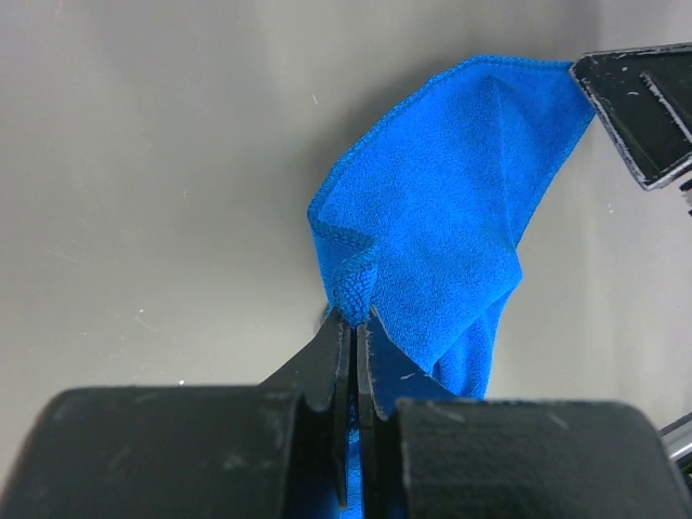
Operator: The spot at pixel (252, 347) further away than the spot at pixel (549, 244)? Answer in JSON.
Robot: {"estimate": false}
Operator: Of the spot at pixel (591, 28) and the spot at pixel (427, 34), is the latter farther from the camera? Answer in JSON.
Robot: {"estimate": false}
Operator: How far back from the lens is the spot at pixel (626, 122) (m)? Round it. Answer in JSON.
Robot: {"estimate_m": 0.20}
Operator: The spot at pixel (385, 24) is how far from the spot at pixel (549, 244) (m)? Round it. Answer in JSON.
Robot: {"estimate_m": 0.18}
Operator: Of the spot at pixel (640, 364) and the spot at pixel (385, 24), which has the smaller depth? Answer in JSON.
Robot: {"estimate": "spot at pixel (385, 24)"}
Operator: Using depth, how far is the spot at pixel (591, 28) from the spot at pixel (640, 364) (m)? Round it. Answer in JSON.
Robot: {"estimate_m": 0.28}
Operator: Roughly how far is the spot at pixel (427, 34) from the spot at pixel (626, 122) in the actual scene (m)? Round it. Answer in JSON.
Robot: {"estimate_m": 0.11}
